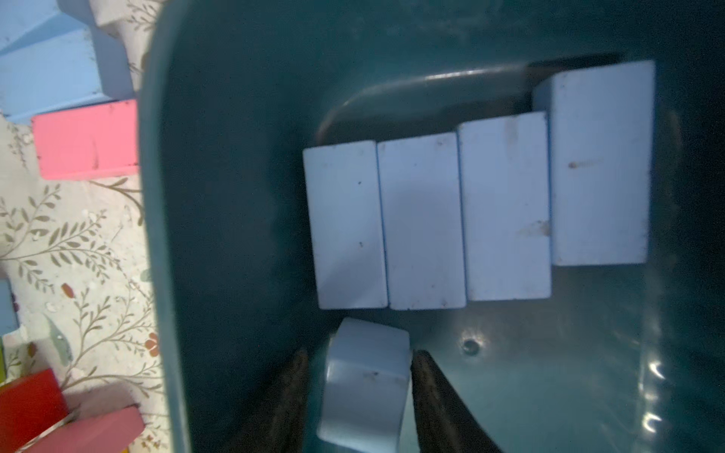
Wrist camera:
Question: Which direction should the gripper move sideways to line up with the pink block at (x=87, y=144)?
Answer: left

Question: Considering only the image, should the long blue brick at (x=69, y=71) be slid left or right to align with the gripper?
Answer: right

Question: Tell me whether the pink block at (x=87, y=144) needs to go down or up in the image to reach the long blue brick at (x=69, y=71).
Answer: up

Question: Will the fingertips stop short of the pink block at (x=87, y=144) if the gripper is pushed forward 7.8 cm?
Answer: no

